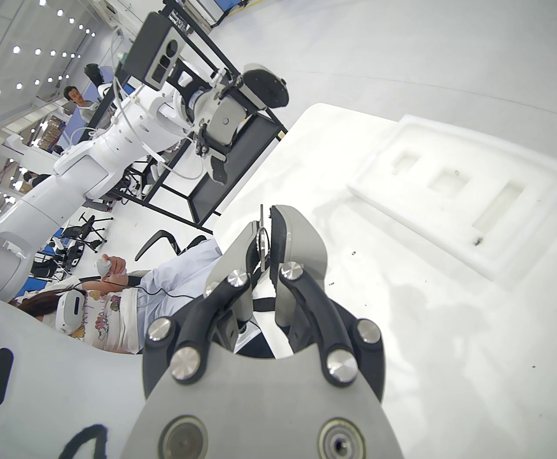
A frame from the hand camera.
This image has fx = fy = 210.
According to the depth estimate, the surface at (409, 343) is 33.2 cm from the camera.
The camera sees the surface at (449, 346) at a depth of 29.9 cm.
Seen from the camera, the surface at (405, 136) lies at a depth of 43.8 cm.
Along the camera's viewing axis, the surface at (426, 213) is 36.2 cm out.
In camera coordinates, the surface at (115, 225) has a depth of 379.8 cm.
